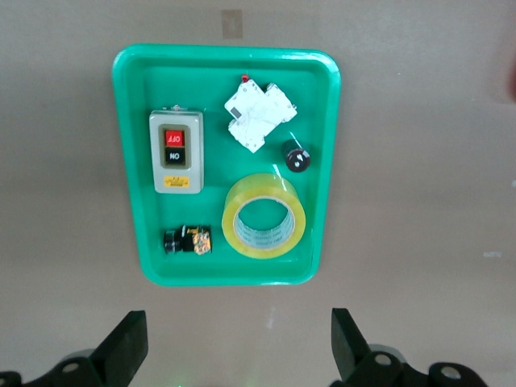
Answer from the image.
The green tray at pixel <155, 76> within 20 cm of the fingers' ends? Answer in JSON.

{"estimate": false}

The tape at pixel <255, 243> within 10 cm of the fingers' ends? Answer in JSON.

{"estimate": false}

